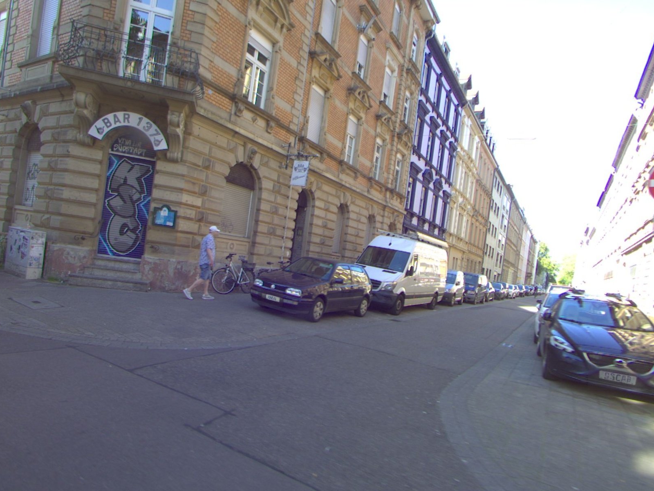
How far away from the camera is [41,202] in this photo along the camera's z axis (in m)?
10.1

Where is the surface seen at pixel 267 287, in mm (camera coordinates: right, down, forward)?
(-1354, 928, 9138)

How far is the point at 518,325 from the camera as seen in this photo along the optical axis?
16.1 metres

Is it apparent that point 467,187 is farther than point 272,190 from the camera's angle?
Yes

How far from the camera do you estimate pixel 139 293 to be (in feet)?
31.2

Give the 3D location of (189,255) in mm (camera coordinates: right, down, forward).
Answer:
(-3622, 243, 10564)

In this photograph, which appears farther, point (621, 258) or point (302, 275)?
point (621, 258)

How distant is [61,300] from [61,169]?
3526mm

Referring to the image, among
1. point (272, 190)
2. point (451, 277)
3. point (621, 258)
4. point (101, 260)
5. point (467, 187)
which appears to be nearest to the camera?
point (101, 260)

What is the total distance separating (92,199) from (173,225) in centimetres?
197

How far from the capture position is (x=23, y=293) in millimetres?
7939

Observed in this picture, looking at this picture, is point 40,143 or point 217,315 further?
point 40,143

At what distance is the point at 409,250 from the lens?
46.4ft

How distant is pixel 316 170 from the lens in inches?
602

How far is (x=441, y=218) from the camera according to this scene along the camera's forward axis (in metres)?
32.3

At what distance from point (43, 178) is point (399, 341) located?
9485 mm

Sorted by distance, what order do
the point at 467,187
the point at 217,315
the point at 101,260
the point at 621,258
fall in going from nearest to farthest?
1. the point at 217,315
2. the point at 101,260
3. the point at 621,258
4. the point at 467,187

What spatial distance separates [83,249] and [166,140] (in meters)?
3.25

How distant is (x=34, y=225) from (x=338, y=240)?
11.6m

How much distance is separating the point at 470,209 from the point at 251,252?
106ft

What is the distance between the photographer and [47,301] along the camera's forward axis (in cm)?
756

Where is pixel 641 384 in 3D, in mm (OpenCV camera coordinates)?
(4402, 1866, 5694)

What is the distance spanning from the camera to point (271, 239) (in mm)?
13498
